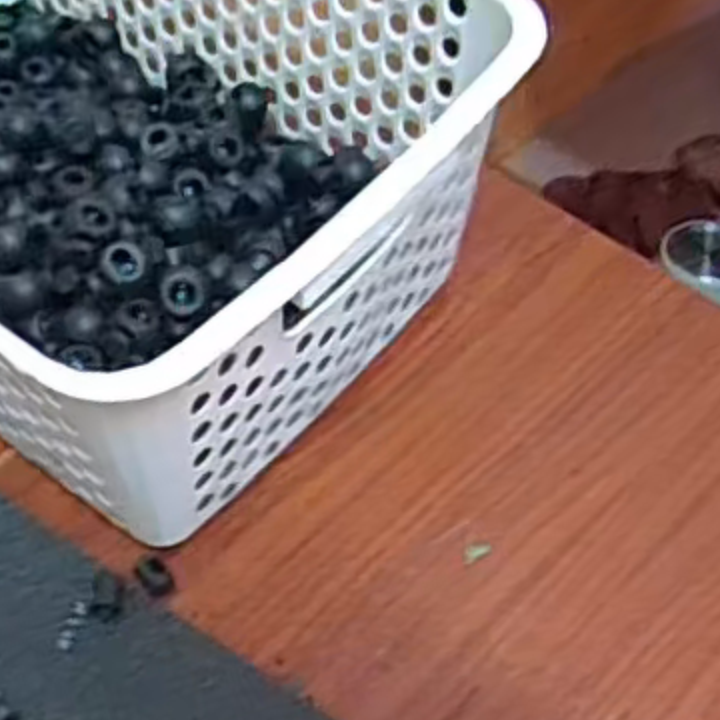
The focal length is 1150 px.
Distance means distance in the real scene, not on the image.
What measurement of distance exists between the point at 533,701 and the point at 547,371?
129 millimetres

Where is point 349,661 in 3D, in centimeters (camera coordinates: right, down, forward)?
(-0.3, 9.8, 36.7)

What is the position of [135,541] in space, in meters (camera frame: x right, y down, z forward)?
(-0.077, 0.062, 0.382)

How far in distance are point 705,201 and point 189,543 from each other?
0.856 m

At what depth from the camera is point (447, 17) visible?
409 mm

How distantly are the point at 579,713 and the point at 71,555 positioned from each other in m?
0.174

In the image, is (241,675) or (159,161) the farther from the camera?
(159,161)

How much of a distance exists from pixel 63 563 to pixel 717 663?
216 mm

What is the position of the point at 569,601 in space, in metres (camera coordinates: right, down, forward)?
(0.069, 0.081, 0.383)

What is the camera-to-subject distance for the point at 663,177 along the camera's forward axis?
116.1cm

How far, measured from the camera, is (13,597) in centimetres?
36.4

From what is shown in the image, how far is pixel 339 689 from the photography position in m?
0.360

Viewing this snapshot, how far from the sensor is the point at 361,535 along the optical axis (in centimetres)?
39.5

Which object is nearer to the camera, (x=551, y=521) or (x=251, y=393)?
(x=251, y=393)

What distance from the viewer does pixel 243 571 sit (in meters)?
0.385

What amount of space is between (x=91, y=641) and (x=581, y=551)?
0.168m

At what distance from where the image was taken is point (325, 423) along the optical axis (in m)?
0.421

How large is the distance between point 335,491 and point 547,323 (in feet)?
0.359

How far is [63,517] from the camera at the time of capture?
15.24 inches

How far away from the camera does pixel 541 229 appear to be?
0.478 metres

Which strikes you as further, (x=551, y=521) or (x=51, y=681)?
(x=551, y=521)
